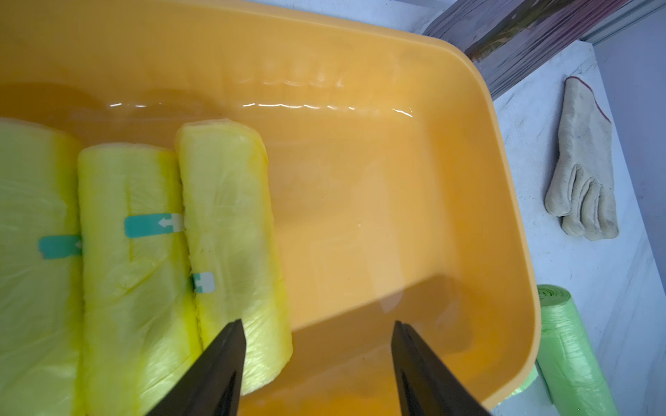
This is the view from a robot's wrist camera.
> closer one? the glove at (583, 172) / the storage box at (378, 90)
For the glove at (583, 172) versus the storage box at (378, 90), closer to the camera is the storage box.
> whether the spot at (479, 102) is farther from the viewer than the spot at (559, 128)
nope
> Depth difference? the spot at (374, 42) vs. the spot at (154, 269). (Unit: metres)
Along the optical axis, the spot at (374, 42) lies beyond the spot at (154, 269) by 0.051 metres.
